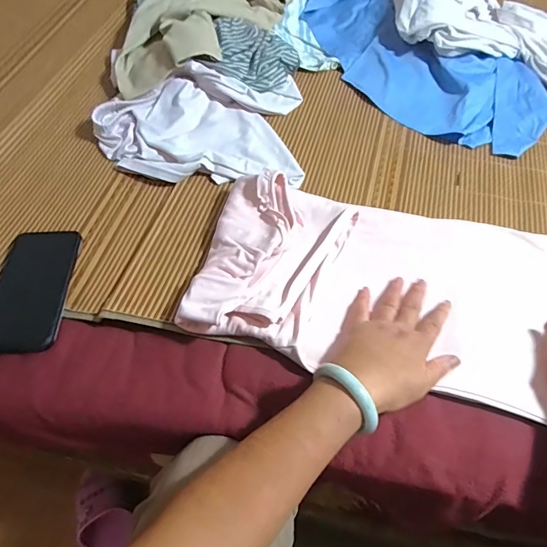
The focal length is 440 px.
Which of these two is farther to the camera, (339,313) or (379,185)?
(379,185)

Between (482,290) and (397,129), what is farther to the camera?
(397,129)

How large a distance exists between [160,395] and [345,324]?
20.7cm

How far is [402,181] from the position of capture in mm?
614

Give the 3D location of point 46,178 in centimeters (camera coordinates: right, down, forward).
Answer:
(-32.0, -13.5, 66.3)

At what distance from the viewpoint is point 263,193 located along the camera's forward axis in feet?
1.812

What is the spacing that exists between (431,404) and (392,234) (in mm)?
218

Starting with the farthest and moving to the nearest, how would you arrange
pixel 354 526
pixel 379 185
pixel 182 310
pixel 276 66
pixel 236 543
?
1. pixel 276 66
2. pixel 379 185
3. pixel 354 526
4. pixel 182 310
5. pixel 236 543

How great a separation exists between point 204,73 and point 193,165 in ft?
0.602

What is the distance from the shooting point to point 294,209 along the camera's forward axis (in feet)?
1.796

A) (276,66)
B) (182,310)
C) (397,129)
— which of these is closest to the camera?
(182,310)

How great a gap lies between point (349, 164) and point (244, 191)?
17.7 cm

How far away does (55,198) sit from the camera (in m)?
0.636

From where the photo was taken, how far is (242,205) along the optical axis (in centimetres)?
56.4

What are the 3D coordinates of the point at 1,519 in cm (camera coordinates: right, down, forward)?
(-49.6, 45.6, 83.7)

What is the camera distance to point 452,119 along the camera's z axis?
0.671m

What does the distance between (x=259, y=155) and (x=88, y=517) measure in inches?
26.33

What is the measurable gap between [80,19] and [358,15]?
543mm

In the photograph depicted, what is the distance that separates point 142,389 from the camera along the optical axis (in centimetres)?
46.1

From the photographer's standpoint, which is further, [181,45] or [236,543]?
[181,45]

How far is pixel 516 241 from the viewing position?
521mm

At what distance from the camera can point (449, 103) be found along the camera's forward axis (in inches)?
27.08

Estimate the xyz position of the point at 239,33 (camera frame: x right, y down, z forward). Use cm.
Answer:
(-5.2, -39.9, 75.3)
